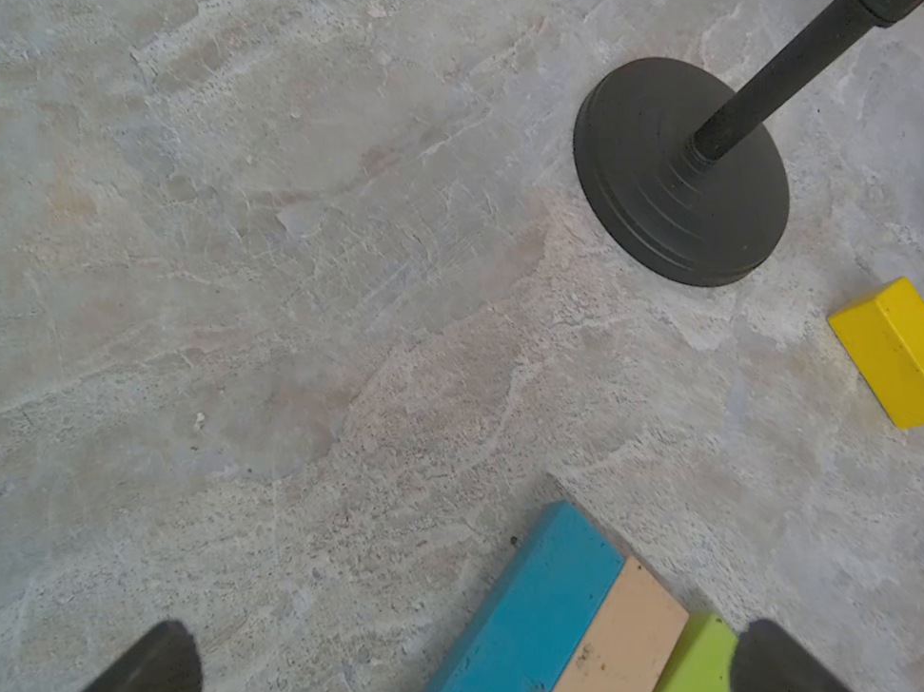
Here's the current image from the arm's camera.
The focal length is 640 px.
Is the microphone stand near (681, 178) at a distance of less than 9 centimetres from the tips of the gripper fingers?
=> Nope.
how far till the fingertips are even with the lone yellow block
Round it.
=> 17 centimetres.
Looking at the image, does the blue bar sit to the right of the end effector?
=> Yep.
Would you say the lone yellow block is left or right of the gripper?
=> Right.
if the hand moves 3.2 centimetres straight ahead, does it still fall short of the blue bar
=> Yep.
